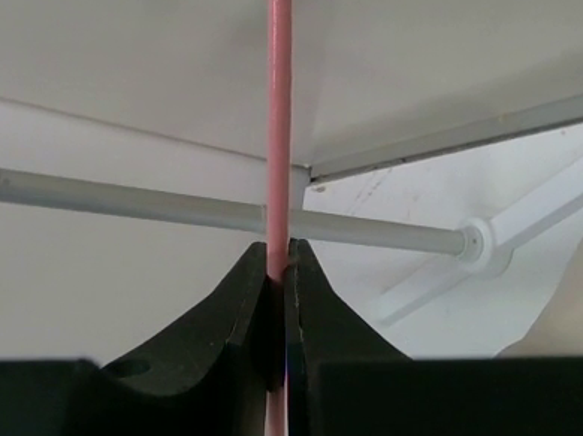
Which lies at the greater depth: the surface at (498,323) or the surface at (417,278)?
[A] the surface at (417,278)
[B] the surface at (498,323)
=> A
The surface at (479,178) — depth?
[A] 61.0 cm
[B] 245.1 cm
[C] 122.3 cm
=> A
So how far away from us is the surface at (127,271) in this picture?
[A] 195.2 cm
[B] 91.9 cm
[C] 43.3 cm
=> B
